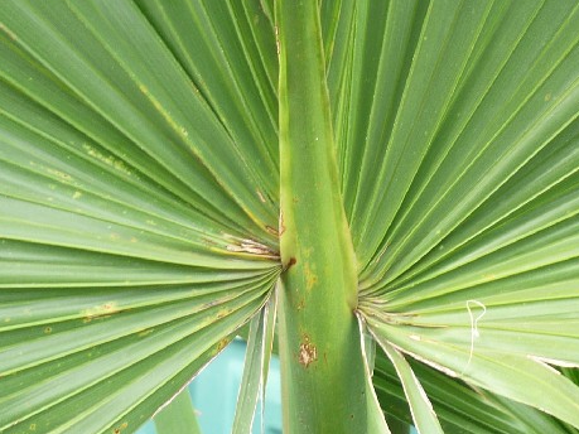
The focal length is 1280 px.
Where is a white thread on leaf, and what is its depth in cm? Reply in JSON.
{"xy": [473, 327], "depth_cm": 70.7}
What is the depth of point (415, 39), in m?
0.717
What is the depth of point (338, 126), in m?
0.732
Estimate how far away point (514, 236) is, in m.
0.735
